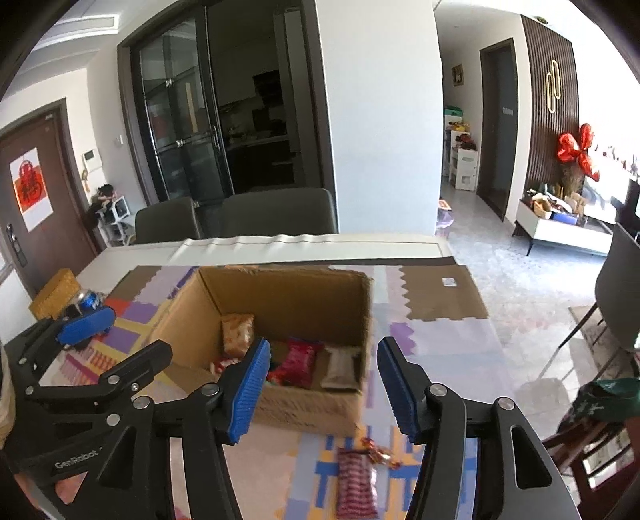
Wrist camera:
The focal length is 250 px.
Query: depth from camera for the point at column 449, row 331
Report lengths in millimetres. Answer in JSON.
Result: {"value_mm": 364}
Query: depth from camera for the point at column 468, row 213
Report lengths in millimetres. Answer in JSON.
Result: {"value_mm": 2335}
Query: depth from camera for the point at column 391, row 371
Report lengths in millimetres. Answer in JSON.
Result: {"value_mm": 94}
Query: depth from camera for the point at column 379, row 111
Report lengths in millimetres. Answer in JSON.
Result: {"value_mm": 1006}
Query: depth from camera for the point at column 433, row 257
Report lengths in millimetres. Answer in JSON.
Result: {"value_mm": 535}
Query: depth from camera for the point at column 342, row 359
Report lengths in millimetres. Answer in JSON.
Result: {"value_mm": 310}
